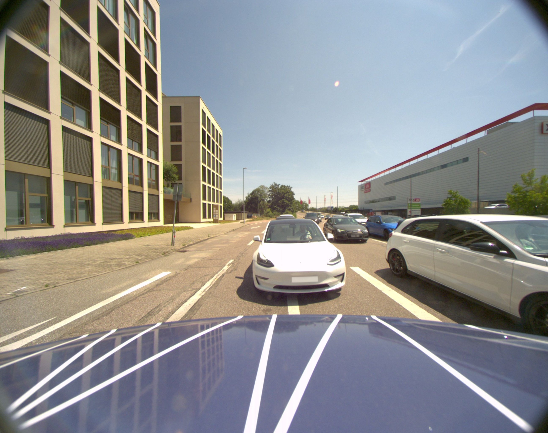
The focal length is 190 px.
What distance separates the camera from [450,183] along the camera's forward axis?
75.7 m

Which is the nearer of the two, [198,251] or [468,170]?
[198,251]

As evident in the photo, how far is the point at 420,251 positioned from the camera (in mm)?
3732

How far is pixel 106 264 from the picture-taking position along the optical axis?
286 inches

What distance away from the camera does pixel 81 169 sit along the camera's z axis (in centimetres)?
1379

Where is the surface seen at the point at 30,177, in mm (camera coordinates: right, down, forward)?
(-13969, -2343, 10983)

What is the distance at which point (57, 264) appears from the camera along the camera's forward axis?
23.0 ft

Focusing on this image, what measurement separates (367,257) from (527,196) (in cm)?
3520

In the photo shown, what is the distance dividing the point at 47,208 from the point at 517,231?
19.9m

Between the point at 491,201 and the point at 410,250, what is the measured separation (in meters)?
87.0

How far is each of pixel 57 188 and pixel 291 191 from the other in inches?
2797

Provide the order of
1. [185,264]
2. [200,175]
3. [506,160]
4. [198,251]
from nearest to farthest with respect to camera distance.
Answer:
[185,264] → [198,251] → [200,175] → [506,160]

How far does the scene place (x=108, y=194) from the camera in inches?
631

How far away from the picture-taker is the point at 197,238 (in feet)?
48.8

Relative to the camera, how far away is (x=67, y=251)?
9.08 m

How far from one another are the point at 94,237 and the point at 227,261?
421 inches

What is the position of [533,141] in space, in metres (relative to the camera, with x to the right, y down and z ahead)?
(67.73, -20.22, 50.40)

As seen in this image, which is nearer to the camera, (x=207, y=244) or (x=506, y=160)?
(x=207, y=244)

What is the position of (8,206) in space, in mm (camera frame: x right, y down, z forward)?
(-14418, -631, 10398)

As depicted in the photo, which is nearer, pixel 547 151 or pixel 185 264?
pixel 185 264

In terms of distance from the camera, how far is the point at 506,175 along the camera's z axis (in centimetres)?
5662

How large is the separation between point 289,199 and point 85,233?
6582cm

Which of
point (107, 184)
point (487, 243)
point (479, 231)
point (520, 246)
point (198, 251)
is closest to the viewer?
point (487, 243)
